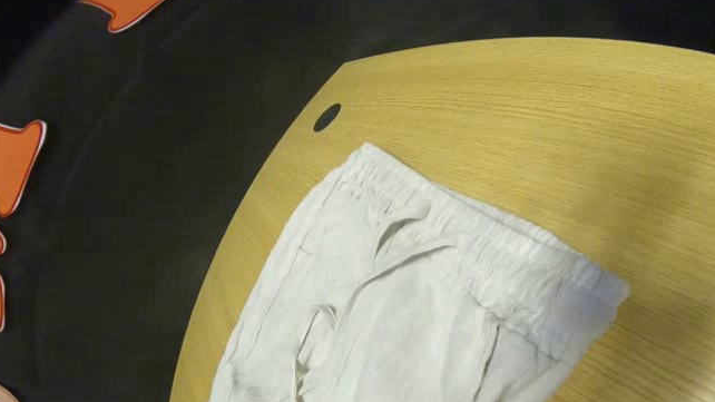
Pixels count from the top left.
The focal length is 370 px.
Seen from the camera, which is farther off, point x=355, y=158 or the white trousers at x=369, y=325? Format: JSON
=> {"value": "point x=355, y=158"}
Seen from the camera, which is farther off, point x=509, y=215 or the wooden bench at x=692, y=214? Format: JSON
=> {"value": "point x=509, y=215"}
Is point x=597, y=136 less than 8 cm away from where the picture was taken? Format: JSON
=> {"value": false}
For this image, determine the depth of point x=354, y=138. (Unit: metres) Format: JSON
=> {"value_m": 0.420}
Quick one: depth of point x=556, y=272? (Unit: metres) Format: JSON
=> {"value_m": 0.154}
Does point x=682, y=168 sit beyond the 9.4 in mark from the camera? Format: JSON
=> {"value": false}
